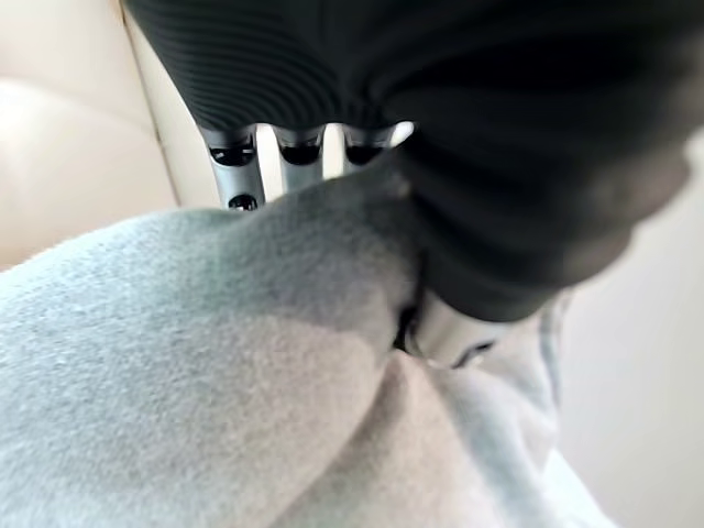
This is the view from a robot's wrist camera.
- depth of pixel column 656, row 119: 42 mm.
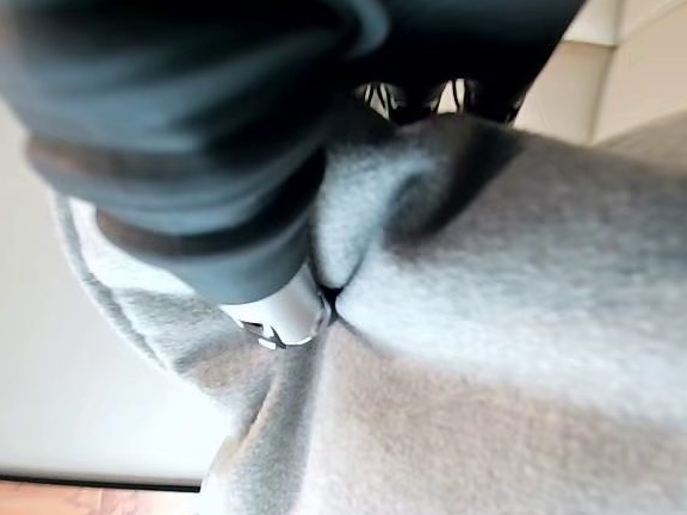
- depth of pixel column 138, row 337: 103 mm.
